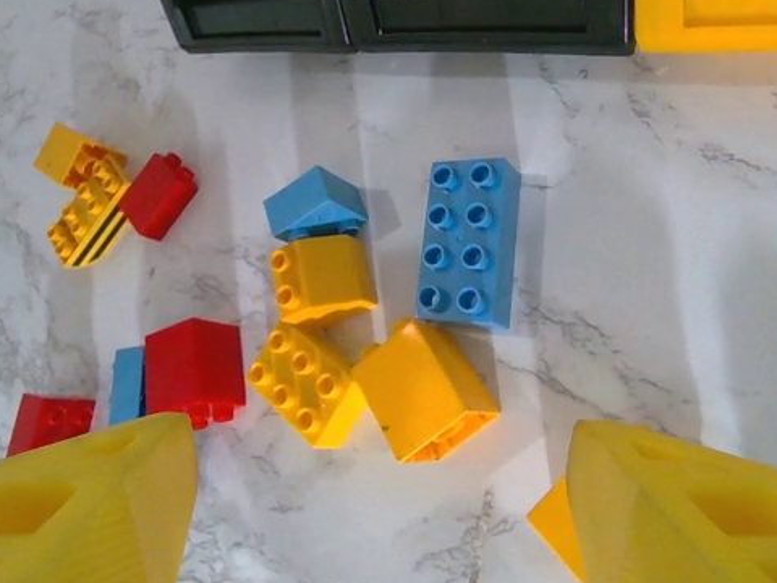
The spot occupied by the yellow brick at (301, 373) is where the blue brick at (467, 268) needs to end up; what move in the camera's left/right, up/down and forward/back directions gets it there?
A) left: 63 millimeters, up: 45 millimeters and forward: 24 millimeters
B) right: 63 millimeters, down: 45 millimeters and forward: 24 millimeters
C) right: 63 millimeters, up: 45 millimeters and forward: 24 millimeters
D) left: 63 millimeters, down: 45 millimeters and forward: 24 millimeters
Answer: D
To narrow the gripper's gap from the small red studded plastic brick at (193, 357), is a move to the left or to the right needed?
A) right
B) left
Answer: B
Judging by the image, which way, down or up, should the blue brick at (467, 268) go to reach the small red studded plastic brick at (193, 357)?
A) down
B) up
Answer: A
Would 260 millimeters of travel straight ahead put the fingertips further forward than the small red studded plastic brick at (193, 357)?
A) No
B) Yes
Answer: B
